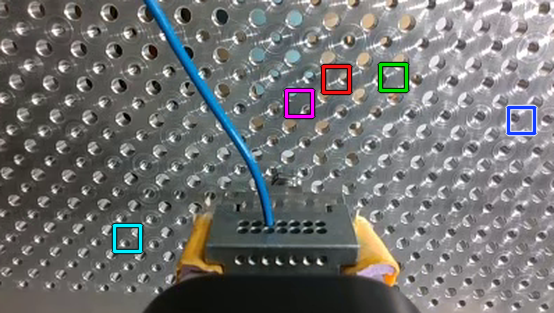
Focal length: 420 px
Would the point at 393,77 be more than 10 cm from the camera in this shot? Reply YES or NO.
YES

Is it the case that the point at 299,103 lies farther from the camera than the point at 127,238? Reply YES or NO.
NO

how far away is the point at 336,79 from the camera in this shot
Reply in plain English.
Depth: 24.2 cm.

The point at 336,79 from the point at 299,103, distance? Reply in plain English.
Around 2.5 cm.

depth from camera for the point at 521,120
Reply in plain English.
I'd estimate 24.8 cm.

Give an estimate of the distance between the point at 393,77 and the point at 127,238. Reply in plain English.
The distance is about 20.4 cm.

